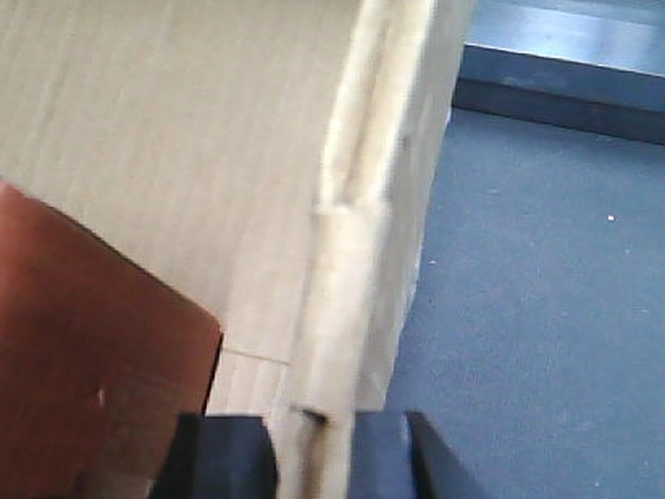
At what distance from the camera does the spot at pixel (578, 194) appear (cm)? ~75.3 cm
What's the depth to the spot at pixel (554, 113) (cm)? ~51.9 cm
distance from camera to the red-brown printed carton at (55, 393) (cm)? ~15.9 cm
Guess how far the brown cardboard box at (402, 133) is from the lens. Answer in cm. ~10.5 cm
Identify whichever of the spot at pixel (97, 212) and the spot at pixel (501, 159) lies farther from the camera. the spot at pixel (501, 159)
